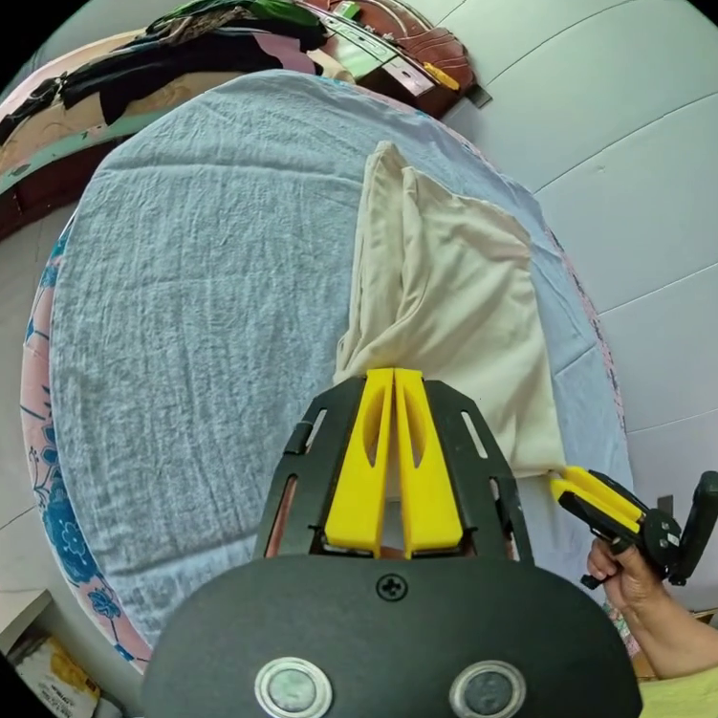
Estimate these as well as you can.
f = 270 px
(1) i need the depth for the surface at (220, 359)
Answer in centimetres.
Solution: It's about 18.4 cm away.
(2) Along the viewing direction, how far away is the surface at (183, 330) in centimetres?
Solution: 17.6 cm or so.
(3) Tell me the distance from the camera to the surface at (292, 144). Answer in centimetres.
Solution: Close to 30.1 cm.
(4) What's the distance between the surface at (292, 144) and the surface at (176, 462) in centimetres?
Solution: 38.9 cm or so.
(5) Say which is nearer to the lens: the surface at (437, 228) or the surface at (176, 462).
Solution: The surface at (176, 462) is closer.
(6) I'm trying to tell which is farther from the camera, the surface at (514, 253) or the surface at (513, 332).
Solution: The surface at (514, 253) is further.
(7) Based on this photo, what's the distance between the surface at (514, 253) and the surface at (220, 359) in centimetres?
Solution: Looks like 53.2 cm.
